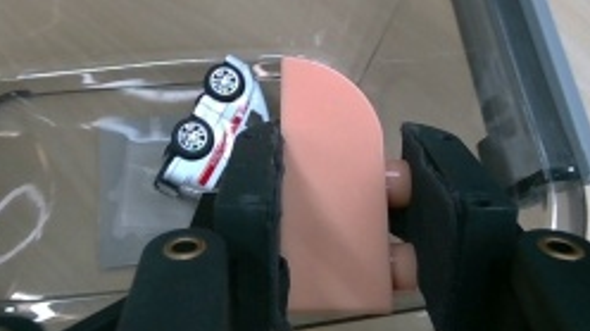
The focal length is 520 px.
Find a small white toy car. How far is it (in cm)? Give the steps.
Location: (231, 108)
Opposite edges: (178, 193), (251, 73)
Apparent size = √((251 − 178)² + (193 − 73)²) = 140 px
Actual size ≈ 5.9 cm
Distance from the camera = focal length × actual size / apparent size = 520 × 5.9 / 140 = 21.9 cm
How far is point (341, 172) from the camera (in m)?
0.094
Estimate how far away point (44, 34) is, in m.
0.269
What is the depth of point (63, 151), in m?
0.246
